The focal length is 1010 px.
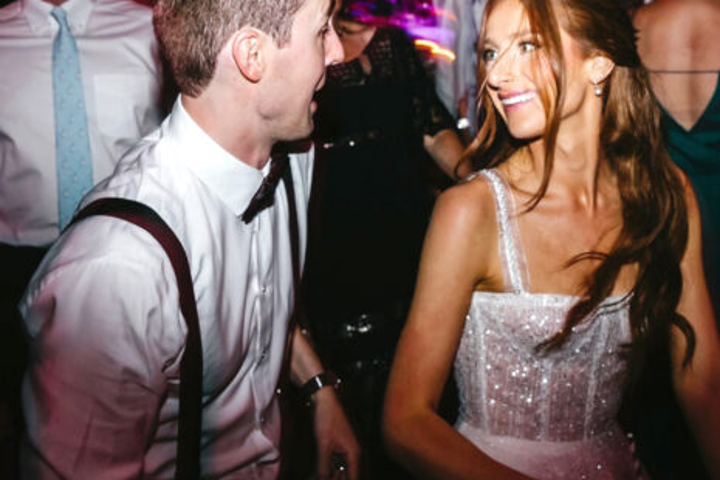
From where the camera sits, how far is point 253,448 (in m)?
1.65

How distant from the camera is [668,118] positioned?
9.23 feet

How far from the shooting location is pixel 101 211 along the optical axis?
140 cm

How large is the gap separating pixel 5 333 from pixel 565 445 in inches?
74.1

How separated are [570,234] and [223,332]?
547 millimetres

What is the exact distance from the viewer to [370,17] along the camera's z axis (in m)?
2.72

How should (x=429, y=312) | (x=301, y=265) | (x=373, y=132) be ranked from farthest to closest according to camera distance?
(x=373, y=132)
(x=301, y=265)
(x=429, y=312)

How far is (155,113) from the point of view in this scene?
9.74ft

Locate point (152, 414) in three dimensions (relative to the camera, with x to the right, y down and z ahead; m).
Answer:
(-0.28, 0.23, 1.42)

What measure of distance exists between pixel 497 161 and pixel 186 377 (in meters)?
0.60

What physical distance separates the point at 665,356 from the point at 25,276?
185 centimetres

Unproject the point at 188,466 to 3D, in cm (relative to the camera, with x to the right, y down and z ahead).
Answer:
(-24, 32, 148)

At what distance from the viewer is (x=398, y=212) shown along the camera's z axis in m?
2.72

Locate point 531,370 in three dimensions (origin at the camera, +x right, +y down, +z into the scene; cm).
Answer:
(27, 20, 157)

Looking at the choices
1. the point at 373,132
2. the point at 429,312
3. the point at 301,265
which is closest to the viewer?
the point at 429,312

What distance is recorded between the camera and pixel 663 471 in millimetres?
2818

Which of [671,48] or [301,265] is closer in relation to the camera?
[301,265]

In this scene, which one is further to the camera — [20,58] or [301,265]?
[20,58]

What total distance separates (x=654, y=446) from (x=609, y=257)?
57.3 inches

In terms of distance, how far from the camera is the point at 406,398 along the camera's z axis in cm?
150

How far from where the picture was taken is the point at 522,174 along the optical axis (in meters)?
1.56

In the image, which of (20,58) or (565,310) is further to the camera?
(20,58)

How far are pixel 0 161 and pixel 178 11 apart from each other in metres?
1.55
